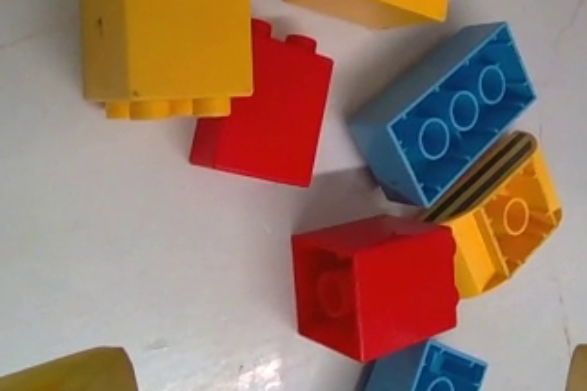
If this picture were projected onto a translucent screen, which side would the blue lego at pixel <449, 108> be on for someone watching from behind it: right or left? left
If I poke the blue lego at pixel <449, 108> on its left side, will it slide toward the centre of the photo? no
